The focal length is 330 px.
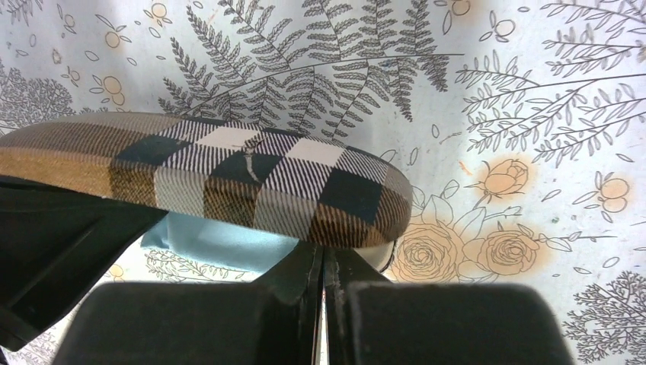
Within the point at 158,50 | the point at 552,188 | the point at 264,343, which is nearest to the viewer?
the point at 264,343

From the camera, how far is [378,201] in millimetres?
109

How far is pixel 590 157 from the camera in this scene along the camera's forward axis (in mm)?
141

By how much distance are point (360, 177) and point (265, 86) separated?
80 millimetres

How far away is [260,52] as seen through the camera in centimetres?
15.8

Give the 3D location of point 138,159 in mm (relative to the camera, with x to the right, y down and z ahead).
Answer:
(-59, -8, 103)

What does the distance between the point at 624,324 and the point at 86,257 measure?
0.27 m

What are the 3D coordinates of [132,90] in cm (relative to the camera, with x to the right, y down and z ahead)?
(-10.8, -5.3, 18.1)

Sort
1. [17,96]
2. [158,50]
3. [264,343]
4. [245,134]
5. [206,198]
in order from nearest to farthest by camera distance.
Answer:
[264,343], [206,198], [245,134], [158,50], [17,96]

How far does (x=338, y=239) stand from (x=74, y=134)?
9.8cm

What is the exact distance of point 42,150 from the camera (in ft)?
0.35

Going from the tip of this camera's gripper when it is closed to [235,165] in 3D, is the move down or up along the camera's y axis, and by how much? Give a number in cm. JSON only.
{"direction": "up", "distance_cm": 2.5}

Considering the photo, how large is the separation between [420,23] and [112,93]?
6.63 inches

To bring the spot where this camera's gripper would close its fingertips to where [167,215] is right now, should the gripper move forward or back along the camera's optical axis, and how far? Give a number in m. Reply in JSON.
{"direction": "forward", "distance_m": 0.043}

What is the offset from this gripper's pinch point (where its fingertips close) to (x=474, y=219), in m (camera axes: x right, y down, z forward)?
(0.074, -0.002, 0.013)

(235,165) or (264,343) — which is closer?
(264,343)

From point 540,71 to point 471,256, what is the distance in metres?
0.09

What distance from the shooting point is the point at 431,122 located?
151 millimetres

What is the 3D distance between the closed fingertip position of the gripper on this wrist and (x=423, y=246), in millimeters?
59

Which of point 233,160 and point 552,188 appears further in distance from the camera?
point 552,188

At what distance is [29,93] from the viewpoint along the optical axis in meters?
0.20

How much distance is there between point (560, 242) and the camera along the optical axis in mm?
157

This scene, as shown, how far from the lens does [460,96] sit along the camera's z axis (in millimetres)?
145

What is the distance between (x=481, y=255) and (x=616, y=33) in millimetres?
108

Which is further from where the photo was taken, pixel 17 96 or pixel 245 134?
pixel 17 96

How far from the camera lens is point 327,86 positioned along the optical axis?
0.16 m

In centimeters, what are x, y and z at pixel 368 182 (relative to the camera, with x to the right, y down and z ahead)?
(1.4, -0.1, 11.2)
